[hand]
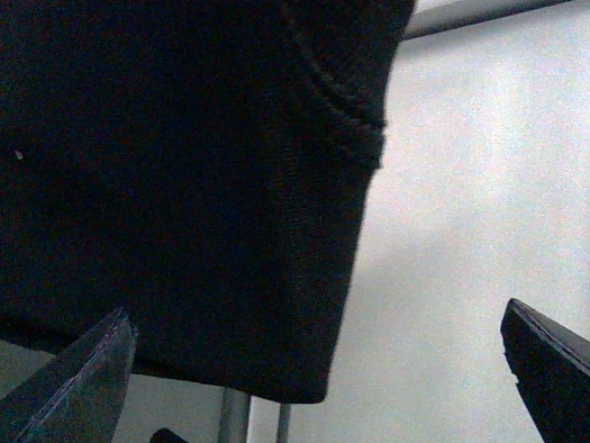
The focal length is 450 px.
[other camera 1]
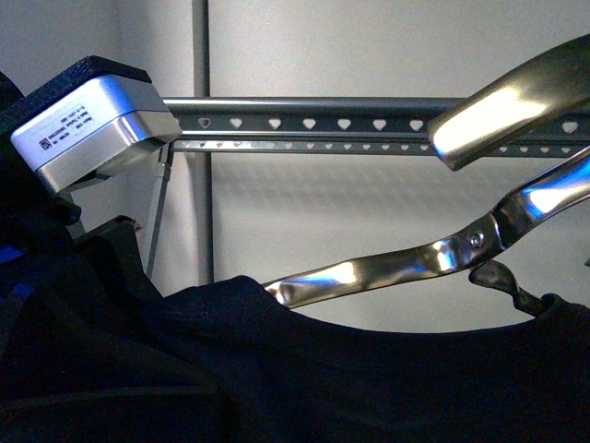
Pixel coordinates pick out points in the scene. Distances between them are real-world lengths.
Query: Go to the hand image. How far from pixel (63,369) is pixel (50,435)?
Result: 0.4 in
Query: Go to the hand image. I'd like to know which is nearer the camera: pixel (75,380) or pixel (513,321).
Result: pixel (75,380)
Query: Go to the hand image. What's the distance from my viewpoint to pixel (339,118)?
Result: 3.4 in
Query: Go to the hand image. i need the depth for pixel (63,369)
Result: 3.0 in
